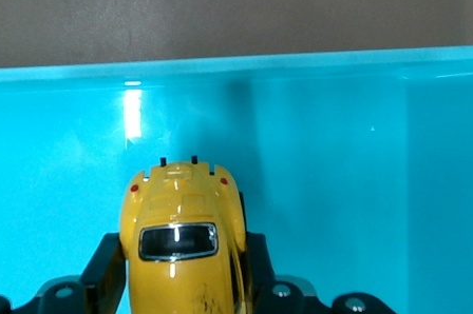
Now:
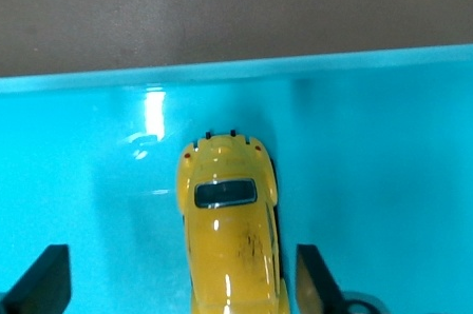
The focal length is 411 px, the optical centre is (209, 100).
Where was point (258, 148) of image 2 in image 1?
moved
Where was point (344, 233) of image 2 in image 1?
[273, 223]
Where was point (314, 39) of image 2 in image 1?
[246, 47]
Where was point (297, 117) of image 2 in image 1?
[230, 117]
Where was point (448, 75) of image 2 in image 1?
[364, 81]
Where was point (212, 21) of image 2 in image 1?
[155, 29]
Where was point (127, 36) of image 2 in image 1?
[77, 40]
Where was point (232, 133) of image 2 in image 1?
moved
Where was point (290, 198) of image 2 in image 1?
hidden
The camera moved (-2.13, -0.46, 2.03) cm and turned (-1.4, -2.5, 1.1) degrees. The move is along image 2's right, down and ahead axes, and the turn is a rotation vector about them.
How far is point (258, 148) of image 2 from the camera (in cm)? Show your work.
In image 1: it moved, so can't triangulate
Estimated depth ≈ 17.6 cm
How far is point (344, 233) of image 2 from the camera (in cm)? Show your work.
In image 1: (273, 223)
Lens distortion: small
Corrected for the turn = (273, 223) rotated by (1.4, 2.5, -1.1) degrees = (293, 212)
Shift in x = 293 - 344 = -51 px
Pixels from centre = 293 - 209 = 84 px
Depth = (focal length · move right - pixels from centre · move ahead) / shift = (411 · (-2.13) - 84 · 2.03) / (-51) = (-875.43 - 170.52) / (-51) = -1045.95 / (-51) = 20.5 cm
